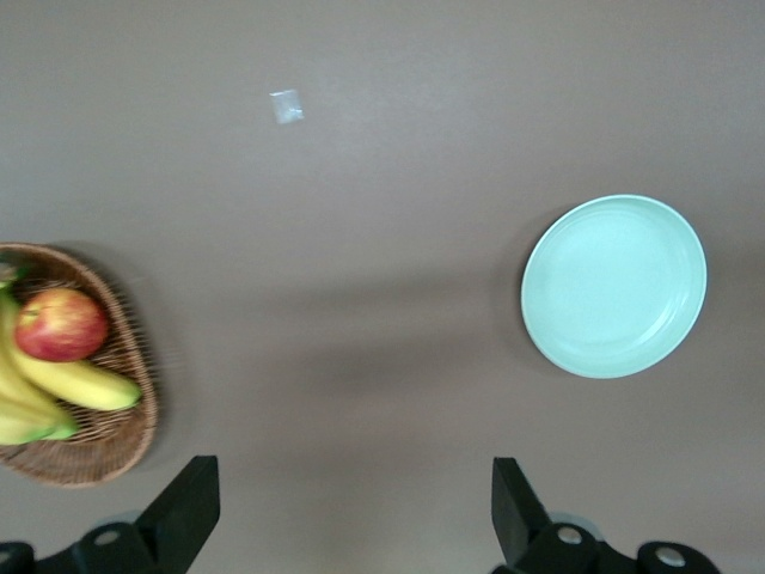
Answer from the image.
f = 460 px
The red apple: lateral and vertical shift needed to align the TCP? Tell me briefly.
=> Approximately 30.3 cm left and 0.6 cm up.
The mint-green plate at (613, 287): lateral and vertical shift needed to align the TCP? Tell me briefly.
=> Approximately 25.9 cm right and 3.7 cm up.
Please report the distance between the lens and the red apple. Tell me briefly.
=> I'd say 44.1 cm.
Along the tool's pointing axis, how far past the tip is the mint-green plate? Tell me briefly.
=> That'd be 34.7 cm.
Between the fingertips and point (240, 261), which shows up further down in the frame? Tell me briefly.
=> The fingertips are further down in the frame.
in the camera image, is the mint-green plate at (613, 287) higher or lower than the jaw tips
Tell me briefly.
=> In the camera image, the mint-green plate at (613, 287) appears higher than the jaw tips.
